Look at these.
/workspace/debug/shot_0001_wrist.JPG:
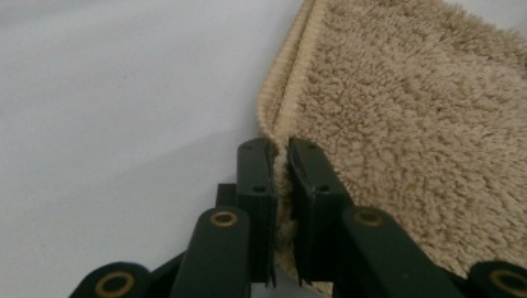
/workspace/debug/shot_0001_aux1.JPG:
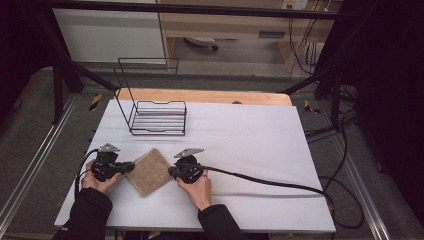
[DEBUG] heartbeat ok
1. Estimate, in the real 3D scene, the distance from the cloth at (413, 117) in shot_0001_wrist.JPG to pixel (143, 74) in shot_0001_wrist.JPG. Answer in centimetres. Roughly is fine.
The cloth at (413, 117) in shot_0001_wrist.JPG and pixel (143, 74) in shot_0001_wrist.JPG sit about 10cm from each other.
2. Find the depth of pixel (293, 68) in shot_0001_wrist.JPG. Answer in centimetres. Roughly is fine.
From the lens, pixel (293, 68) in shot_0001_wrist.JPG is about 11cm away.
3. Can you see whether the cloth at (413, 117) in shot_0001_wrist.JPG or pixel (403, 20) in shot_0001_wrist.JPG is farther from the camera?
In terms of distance to the camera, between the cloth at (413, 117) in shot_0001_wrist.JPG and pixel (403, 20) in shot_0001_wrist.JPG the larger belongs to pixel (403, 20) in shot_0001_wrist.JPG.
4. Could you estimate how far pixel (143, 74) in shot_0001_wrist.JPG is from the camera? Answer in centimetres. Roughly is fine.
Relative to the camera, pixel (143, 74) in shot_0001_wrist.JPG sits at a depth of 12cm.
